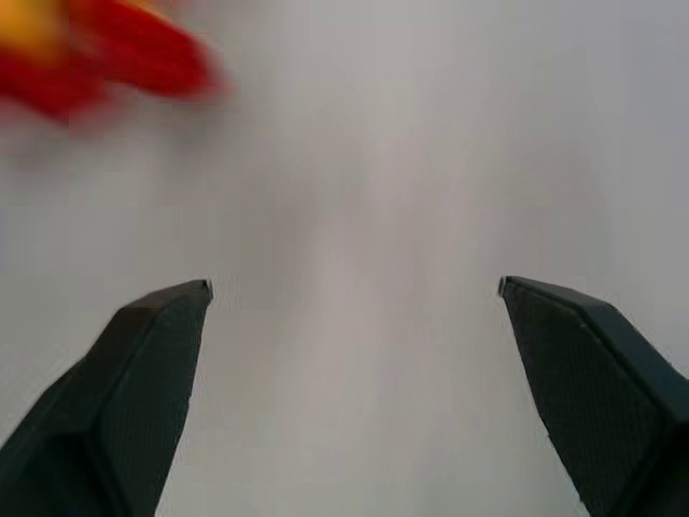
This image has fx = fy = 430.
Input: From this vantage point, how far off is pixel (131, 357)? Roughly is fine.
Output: About 6 centimetres
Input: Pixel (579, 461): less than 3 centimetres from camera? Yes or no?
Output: No
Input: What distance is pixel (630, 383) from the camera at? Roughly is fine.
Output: About 6 centimetres
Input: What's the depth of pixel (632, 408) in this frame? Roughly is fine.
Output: About 6 centimetres
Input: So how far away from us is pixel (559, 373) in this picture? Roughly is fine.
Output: About 8 centimetres
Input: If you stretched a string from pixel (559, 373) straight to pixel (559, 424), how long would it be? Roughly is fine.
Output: About 1 centimetre
